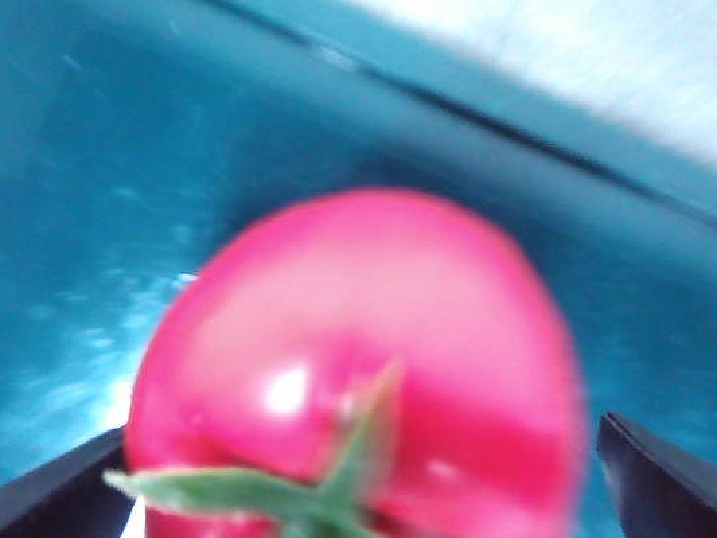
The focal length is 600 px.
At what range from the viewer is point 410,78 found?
5.42 inches

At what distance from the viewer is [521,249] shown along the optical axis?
14.1 centimetres

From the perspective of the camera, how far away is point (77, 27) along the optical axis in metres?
0.140

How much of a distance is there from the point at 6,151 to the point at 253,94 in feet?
0.191

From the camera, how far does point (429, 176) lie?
14.0 centimetres

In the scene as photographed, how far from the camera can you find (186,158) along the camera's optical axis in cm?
14.2

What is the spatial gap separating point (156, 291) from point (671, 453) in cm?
11.2

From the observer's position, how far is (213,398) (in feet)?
0.268

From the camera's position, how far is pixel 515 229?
0.462 ft

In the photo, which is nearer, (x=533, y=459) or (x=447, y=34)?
(x=533, y=459)

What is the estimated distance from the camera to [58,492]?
0.093 meters

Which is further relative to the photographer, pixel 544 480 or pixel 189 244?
pixel 189 244

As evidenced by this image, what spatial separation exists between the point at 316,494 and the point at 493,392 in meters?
0.028

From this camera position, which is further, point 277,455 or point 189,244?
point 189,244

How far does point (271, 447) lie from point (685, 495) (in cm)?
6.3

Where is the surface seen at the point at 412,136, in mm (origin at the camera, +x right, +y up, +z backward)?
(12, 30, -140)

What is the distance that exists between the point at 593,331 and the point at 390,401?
3.15 inches

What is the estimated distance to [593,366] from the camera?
143 millimetres

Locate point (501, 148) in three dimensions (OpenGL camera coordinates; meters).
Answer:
(0.033, 0.028, -0.139)

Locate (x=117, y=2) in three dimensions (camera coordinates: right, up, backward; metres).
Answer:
(-0.053, 0.059, -0.139)

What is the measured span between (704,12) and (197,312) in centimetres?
13.0
